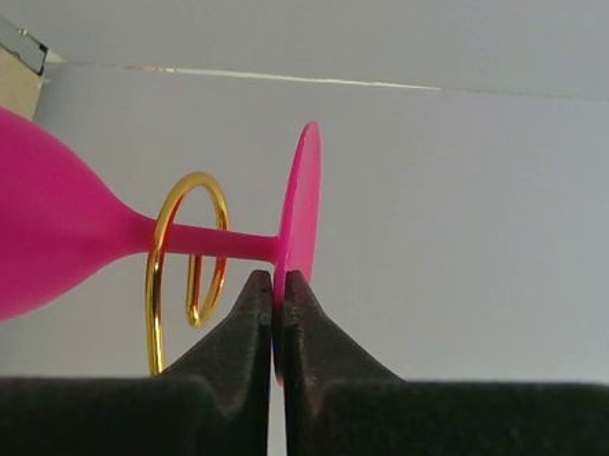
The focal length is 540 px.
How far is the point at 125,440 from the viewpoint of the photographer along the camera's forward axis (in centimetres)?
3.2

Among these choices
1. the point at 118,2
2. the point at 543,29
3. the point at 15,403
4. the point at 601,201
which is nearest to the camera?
the point at 15,403

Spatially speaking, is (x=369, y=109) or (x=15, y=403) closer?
(x=15, y=403)

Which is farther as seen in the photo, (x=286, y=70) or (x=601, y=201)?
(x=286, y=70)

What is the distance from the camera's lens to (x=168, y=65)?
20.40 inches

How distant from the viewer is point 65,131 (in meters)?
0.522

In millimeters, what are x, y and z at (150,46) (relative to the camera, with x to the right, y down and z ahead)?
(-142, -168, 486)

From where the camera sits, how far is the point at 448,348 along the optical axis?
442 mm

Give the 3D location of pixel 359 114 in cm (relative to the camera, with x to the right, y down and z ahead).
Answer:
(5.0, -10.4, 49.3)

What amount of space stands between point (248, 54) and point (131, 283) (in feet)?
0.762

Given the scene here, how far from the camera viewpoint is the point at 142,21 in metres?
0.445

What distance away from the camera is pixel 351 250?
0.468 m

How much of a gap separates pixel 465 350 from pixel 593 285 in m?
0.114

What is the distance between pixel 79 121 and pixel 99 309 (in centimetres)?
18.9

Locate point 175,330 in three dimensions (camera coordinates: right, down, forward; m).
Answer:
(-0.113, 0.089, 0.470)

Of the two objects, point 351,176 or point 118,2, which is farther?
point 351,176

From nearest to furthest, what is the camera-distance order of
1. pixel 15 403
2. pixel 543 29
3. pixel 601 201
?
pixel 15 403
pixel 543 29
pixel 601 201

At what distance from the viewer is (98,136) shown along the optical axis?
1.703 feet

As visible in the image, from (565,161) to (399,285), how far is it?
173 millimetres

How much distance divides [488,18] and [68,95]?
399 mm

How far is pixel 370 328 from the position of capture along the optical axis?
0.452m

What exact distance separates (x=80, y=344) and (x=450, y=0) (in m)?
0.410

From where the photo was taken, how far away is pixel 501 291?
44.6 cm
